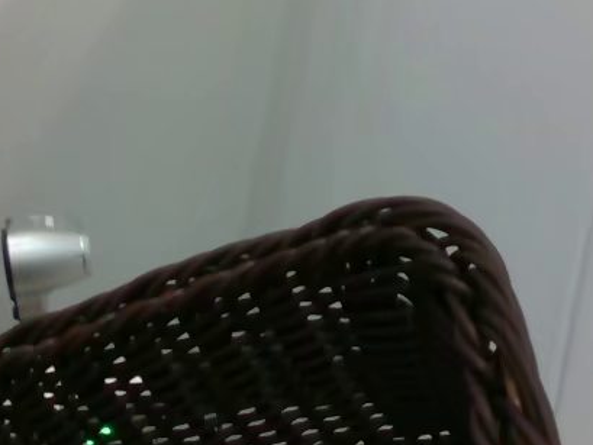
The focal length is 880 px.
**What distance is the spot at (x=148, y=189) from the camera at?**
52.4 in

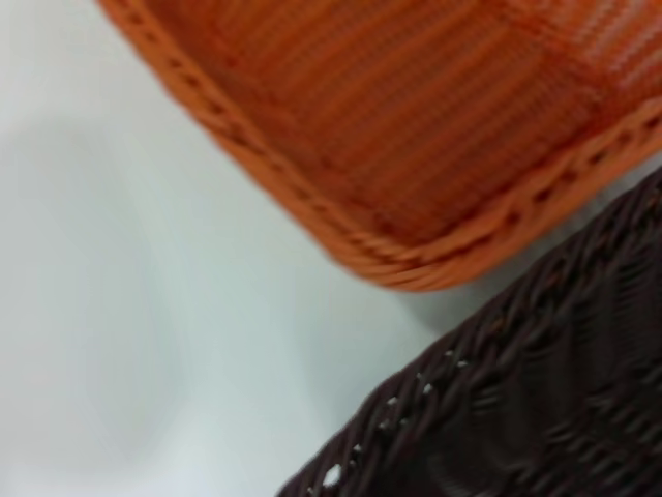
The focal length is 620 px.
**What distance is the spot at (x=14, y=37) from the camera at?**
10.6 in

